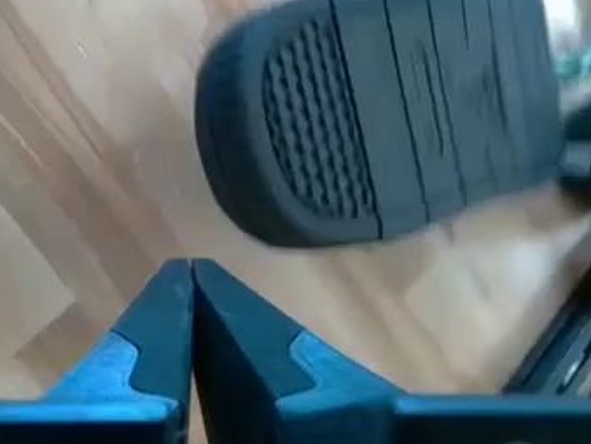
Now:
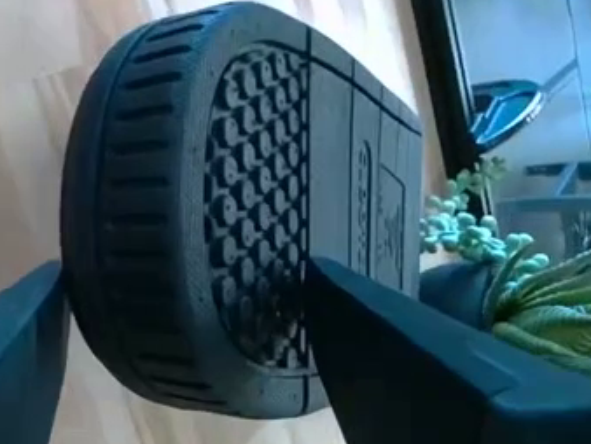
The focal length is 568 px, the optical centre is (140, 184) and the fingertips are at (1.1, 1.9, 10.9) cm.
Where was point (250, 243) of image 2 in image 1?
[310, 151]
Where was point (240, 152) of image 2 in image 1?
[290, 102]
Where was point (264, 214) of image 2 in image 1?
[318, 130]
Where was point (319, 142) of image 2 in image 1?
[357, 68]
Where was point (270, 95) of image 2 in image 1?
[306, 58]
